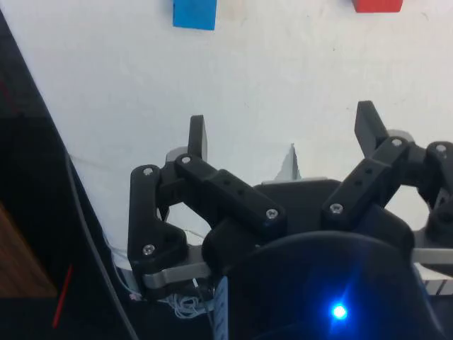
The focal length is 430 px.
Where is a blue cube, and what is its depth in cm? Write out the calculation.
Location: (191, 13)
Opposite edges: (173, 15), (215, 15)
Apparent size = 215 - 173 = 42 px
Physical size ≈ 4.8 cm
Depth = focal length × physical size / apparent size = 430 × 4.8 / 42 = 49.1 cm
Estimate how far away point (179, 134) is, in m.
0.691
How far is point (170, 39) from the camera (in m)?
0.573
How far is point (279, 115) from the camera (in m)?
0.660
